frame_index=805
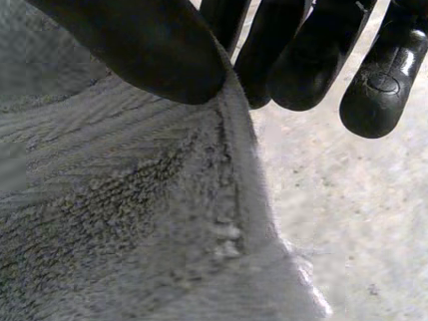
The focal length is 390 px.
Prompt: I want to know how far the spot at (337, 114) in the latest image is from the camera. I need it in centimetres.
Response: 61.6 cm.

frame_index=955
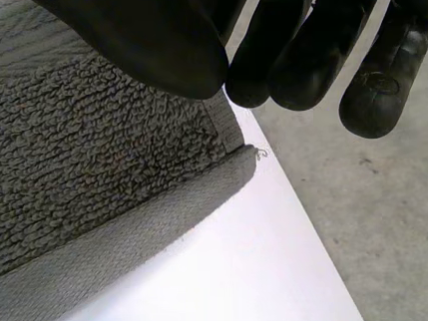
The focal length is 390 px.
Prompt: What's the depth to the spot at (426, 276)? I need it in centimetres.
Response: 50.3 cm.

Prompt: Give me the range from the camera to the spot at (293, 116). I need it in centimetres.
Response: 53.7 cm.

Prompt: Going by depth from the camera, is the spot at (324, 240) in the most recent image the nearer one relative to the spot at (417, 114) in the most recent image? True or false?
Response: False.

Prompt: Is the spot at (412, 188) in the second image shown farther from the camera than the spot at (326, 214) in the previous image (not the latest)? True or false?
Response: False.

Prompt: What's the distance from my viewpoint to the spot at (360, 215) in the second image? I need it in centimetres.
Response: 52.5 cm.

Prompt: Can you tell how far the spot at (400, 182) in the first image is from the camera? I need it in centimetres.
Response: 59.6 cm.

